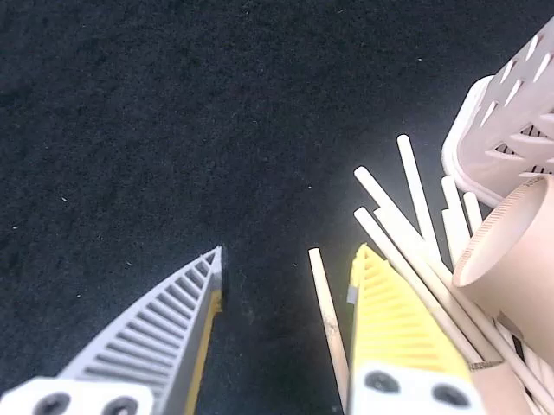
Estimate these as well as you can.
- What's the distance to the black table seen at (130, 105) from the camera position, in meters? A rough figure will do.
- 0.20 m.
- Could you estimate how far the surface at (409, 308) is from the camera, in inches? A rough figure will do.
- I'd estimate 4 in.
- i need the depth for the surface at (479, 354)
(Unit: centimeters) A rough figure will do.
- Looks like 17 cm.
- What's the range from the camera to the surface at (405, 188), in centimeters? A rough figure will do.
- 20 cm from the camera.
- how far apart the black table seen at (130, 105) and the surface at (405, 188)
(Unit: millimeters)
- Looks like 143 mm.
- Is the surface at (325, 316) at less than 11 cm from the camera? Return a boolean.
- false
